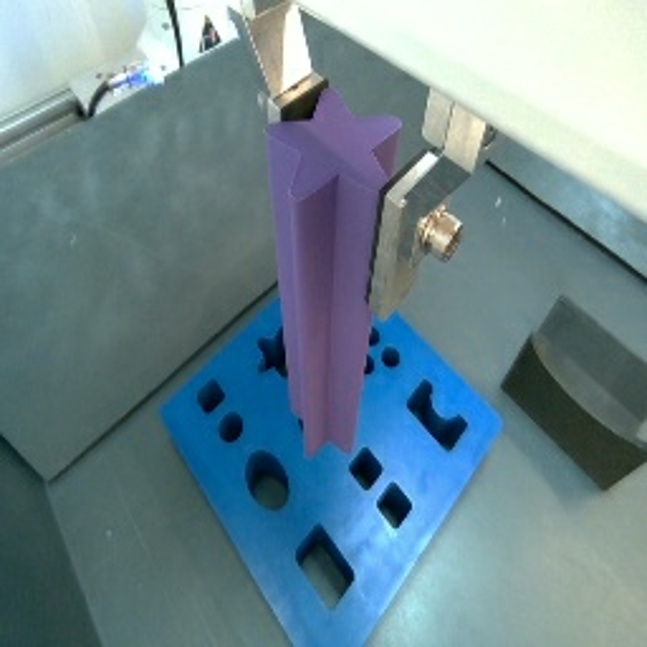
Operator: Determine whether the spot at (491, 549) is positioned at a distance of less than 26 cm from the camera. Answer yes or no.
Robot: no
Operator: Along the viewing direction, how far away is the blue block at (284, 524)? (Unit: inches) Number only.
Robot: 12.7
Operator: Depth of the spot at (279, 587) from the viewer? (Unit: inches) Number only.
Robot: 11.9
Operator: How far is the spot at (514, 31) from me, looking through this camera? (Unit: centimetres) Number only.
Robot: 6.8
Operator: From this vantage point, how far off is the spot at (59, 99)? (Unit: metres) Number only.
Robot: 0.732
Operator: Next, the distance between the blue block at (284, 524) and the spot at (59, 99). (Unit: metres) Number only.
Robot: 0.752
